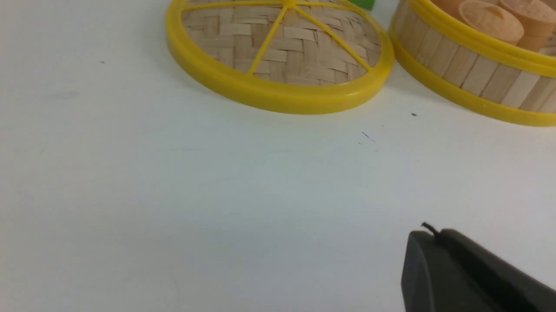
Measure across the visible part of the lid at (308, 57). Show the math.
Real size ≈ 20.8 cm
Endpoints: (173, 57), (393, 57)
Size in pixels = 393 − 173 = 220 px
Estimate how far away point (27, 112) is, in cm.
27.1
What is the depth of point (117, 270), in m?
0.204
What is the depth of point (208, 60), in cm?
31.9
